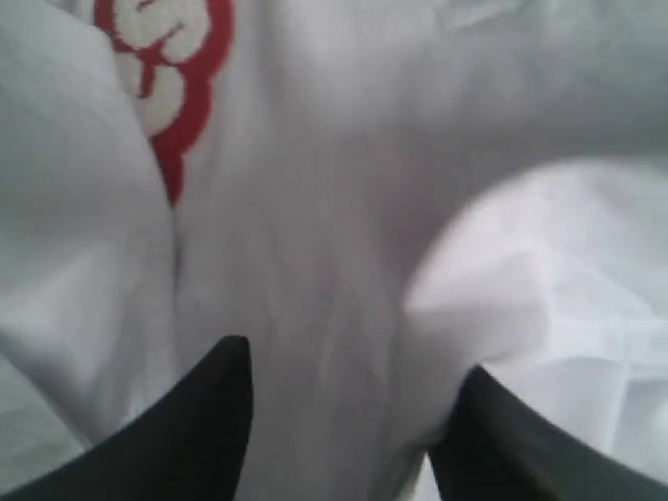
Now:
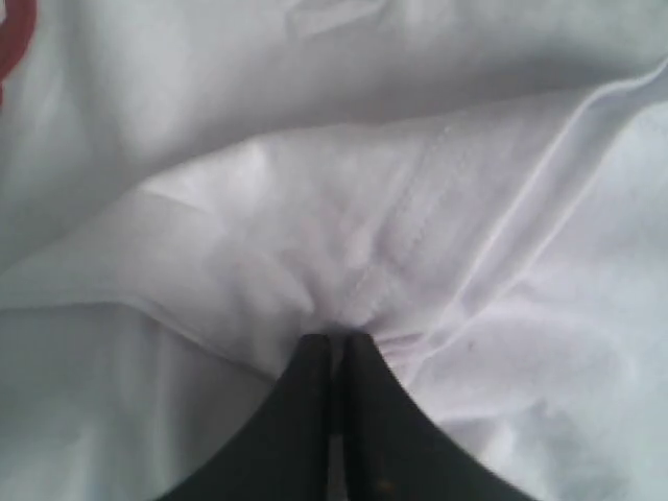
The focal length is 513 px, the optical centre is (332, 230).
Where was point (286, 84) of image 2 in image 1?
[450, 76]
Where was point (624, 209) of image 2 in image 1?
out of view
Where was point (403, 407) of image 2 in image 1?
on the gripper
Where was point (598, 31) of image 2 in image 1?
out of view
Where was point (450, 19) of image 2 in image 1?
[602, 15]
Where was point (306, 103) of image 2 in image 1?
[467, 92]
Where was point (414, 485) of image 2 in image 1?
on the gripper
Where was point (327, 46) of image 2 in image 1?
[487, 42]
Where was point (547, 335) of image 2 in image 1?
out of view
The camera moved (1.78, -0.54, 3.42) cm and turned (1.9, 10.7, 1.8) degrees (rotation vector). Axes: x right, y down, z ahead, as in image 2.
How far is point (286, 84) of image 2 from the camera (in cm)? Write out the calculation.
Match in image 1: (450, 76)
Lens distortion: small
Without the rotation = (450, 76) rotated by (-1.9, -10.7, -1.8) degrees = (347, 96)
Parallax in x = 347 − 286 = 61 px
Pixels from centre = 347 − 332 = 15 px
Depth = (focal length × move right − pixels from centre × move ahead) / parallax = (513 × 1.78 − 15 × 3.42) / 61 = (913.14 − 51.3) / 61 = 861.84 / 61 = 14.1 cm
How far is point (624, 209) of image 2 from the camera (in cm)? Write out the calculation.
Match in image 1: out of view, so can't triangulate
Depth by eye ≈ 12.9 cm
